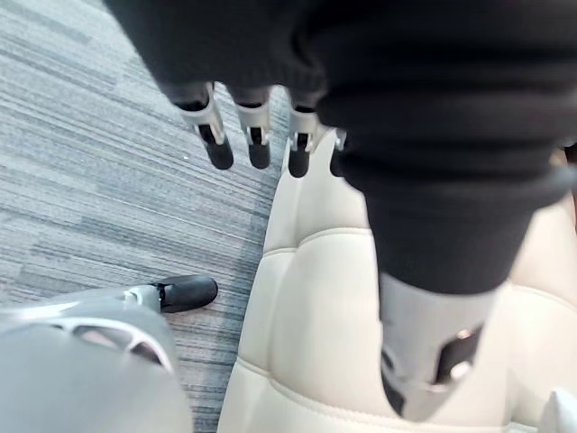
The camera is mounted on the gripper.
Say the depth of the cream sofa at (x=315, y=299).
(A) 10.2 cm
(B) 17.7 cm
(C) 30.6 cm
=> C
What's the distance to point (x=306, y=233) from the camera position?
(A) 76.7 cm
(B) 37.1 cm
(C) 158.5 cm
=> B
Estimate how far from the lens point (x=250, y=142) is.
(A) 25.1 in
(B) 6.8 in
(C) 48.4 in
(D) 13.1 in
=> B
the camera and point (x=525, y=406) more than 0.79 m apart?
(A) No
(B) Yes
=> A
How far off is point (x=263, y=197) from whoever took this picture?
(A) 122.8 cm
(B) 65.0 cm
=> B
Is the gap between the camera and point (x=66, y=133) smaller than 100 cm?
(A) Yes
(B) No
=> A
